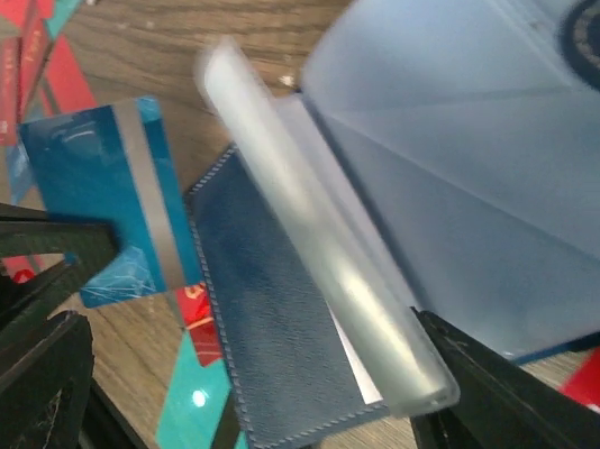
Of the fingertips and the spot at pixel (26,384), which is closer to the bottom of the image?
The spot at pixel (26,384).
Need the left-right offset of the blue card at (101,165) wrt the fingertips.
Left by 56 millimetres.
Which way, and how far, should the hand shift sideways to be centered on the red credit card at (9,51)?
Left by 203 millimetres.
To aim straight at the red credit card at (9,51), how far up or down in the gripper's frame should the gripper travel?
Up by 13 millimetres.
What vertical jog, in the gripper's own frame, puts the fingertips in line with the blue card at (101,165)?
Up by 4 millimetres.
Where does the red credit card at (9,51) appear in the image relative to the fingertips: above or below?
Above.
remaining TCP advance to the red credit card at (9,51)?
Approx. 313 millimetres.
